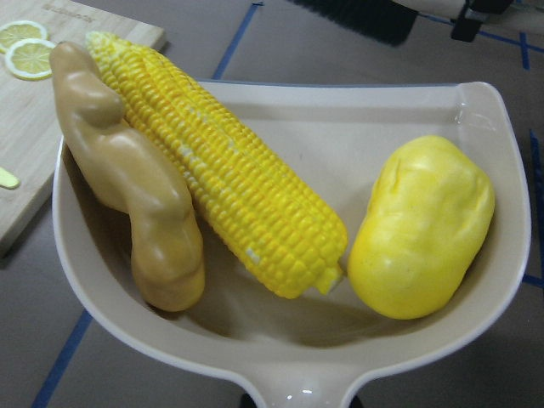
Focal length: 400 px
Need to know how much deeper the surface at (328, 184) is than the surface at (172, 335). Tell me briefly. Around 6.4 cm deeper.
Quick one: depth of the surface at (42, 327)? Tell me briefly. About 30.9 cm from the camera.
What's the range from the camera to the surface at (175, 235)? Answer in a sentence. It's 16.0 cm away.
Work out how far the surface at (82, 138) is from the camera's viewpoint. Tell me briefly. 16.3 cm, roughly.
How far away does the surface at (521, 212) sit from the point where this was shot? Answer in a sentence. Its depth is about 17.7 cm.
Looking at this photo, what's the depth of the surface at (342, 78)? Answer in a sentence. The surface at (342, 78) sits about 49.3 cm away.
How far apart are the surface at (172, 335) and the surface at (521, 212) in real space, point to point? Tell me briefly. About 16.1 cm, straight-line.
